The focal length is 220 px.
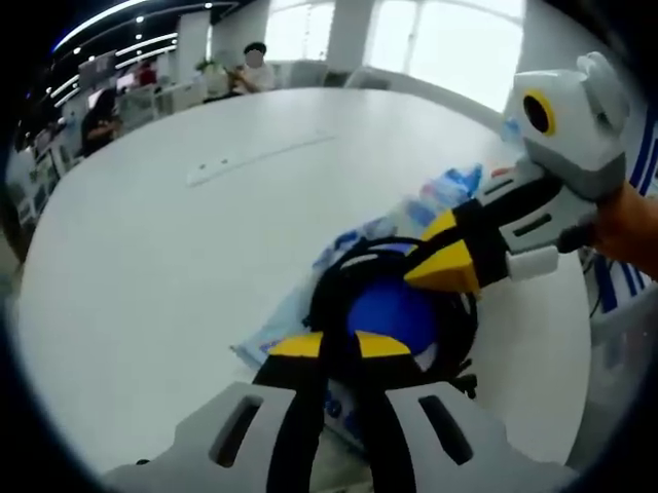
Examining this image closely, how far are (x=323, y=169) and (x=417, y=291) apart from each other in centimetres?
19.6

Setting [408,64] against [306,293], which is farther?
[408,64]

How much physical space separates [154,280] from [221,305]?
0.071 meters

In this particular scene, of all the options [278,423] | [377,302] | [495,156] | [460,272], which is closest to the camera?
[278,423]

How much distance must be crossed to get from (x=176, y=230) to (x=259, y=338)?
0.477ft

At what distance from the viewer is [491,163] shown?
47.2 centimetres

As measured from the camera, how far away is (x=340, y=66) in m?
2.190

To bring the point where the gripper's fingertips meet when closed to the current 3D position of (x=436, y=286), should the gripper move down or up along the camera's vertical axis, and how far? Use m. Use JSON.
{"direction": "up", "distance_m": 0.023}

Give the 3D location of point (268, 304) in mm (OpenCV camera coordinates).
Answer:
(-47, 43, 139)

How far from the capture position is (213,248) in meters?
0.164

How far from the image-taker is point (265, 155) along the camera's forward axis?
28.9 cm

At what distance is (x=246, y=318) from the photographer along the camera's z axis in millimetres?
129

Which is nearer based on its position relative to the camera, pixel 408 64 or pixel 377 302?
pixel 377 302

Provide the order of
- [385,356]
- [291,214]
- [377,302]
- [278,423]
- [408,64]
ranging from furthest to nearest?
[408,64]
[291,214]
[377,302]
[385,356]
[278,423]

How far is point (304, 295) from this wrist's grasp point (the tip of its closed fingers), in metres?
0.030

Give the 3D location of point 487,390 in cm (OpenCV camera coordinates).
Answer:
(11.2, 11.2, 10.4)

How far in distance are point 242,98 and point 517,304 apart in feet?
3.101

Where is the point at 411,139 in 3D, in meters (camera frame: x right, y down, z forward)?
(0.170, -0.235, 0.443)

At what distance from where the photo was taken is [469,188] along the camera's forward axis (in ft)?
0.800

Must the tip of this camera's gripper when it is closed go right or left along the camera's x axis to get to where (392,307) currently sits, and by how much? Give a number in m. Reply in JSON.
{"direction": "right", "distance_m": 0.039}

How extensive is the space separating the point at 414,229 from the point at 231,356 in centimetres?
18.4

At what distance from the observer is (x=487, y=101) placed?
1414 mm

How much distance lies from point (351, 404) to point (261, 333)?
0.212 feet

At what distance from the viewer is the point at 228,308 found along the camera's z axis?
0.132 meters

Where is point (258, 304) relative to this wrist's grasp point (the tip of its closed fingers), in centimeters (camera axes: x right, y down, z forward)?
(-5.2, -0.7, 1.4)

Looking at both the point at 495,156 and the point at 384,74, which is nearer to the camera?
the point at 495,156

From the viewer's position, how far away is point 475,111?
155.7 centimetres
